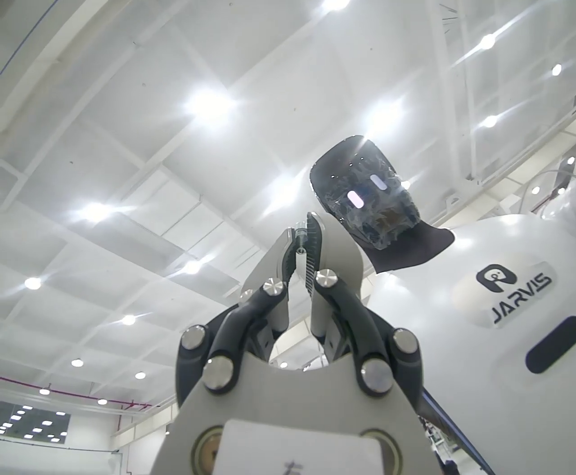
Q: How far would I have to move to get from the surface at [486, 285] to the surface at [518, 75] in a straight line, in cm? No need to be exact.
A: 568
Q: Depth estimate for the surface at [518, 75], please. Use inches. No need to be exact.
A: 136
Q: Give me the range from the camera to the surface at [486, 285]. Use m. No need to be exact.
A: 0.22
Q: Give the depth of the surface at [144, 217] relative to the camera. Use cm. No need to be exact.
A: 435
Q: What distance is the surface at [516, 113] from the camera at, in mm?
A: 3974
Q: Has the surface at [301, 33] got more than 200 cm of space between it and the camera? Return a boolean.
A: True
